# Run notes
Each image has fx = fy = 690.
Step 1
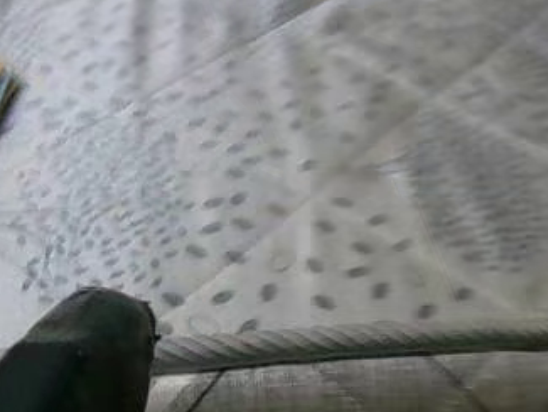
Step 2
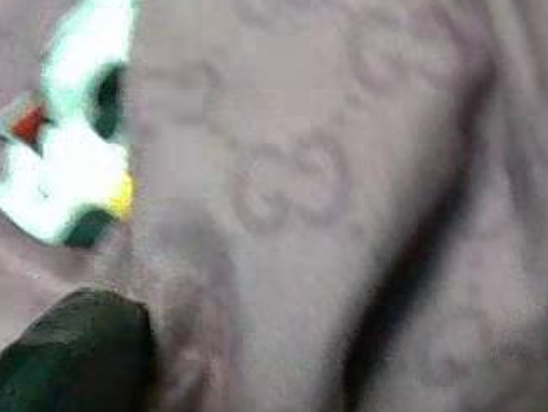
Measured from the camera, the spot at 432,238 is 8.2 cm away.
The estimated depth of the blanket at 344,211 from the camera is 8.0 cm.
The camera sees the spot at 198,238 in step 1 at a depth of 26.0 cm.
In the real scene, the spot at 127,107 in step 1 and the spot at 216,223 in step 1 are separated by 8.4 cm, point to point.
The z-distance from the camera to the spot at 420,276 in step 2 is 8.3 cm.
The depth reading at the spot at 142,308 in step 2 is 9.7 cm.
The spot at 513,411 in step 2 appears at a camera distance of 8.3 cm.
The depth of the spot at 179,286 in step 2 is 9.1 cm.
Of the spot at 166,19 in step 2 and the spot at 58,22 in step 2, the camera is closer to the spot at 166,19 in step 2.
